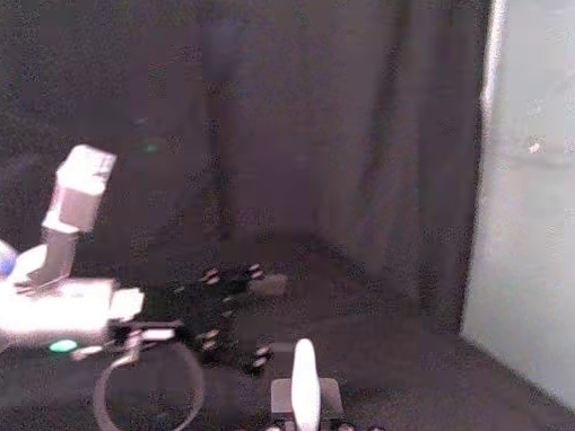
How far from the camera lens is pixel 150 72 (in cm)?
72.3

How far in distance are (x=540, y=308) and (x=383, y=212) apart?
0.32 metres

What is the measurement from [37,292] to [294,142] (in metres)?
0.58

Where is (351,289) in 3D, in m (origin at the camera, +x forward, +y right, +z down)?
(0.664, 0.095, 0.110)

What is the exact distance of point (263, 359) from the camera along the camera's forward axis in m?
0.35

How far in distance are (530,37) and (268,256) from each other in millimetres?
561

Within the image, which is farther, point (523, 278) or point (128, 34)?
point (523, 278)

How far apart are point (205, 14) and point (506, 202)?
24.37 inches

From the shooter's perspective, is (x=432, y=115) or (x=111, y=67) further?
(x=432, y=115)

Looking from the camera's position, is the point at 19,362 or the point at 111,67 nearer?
the point at 19,362

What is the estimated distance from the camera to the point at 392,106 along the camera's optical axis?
829mm

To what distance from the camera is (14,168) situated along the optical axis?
715mm

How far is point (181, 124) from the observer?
0.77 m

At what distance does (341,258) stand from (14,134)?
22.70 inches

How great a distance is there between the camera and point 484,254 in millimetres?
880

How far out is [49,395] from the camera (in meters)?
0.44

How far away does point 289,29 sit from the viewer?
2.501 ft

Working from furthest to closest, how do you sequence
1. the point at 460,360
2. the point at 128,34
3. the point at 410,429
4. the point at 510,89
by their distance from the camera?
1. the point at 510,89
2. the point at 128,34
3. the point at 460,360
4. the point at 410,429

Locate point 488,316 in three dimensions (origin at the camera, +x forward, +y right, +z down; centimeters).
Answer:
(89.0, 40.0, 20.2)

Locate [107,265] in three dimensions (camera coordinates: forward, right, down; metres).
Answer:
(0.783, -0.321, 0.090)

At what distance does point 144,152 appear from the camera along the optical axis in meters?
0.77

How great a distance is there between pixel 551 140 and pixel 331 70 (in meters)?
0.38

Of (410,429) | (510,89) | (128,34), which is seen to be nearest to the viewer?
(410,429)
